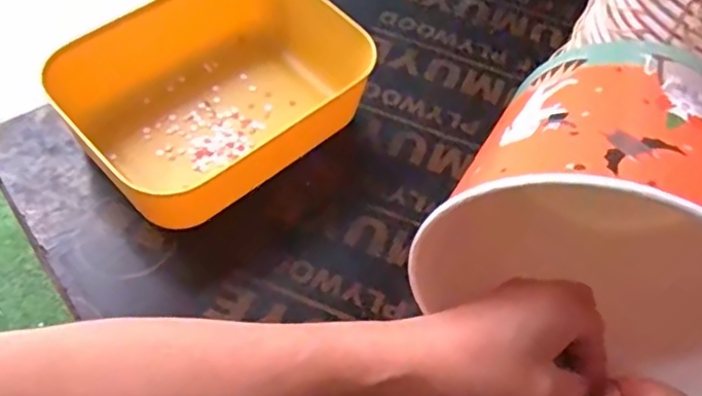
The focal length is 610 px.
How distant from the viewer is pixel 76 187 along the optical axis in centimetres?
40.0

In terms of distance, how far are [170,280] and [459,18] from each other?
0.333m

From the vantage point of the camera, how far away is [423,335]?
29.3 centimetres

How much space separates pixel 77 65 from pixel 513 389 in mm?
331

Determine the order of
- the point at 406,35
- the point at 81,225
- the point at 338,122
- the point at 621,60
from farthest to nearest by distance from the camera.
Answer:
the point at 406,35
the point at 338,122
the point at 81,225
the point at 621,60

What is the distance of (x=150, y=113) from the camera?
46.5cm

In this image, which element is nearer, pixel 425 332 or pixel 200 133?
pixel 425 332

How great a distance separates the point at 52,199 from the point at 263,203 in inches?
5.38

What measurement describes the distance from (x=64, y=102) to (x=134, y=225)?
0.323 feet

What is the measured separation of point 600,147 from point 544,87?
0.236 ft

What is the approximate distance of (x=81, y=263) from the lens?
0.374 m

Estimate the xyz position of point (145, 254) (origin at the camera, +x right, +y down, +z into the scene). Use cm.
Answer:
(-13.1, 3.7, 38.3)

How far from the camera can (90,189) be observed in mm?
399

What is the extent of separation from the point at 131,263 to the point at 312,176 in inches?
5.22

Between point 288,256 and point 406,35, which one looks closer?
point 288,256

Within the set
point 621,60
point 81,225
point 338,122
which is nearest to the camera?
point 621,60

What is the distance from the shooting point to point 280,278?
1.245ft

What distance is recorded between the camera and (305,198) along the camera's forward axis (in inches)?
16.22

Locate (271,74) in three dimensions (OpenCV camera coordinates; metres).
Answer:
(-0.061, -0.092, 0.476)

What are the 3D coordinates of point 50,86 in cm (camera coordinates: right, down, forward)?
(-19.3, -7.0, 39.6)

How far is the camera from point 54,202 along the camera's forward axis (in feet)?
1.287

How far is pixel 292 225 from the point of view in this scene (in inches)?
15.78
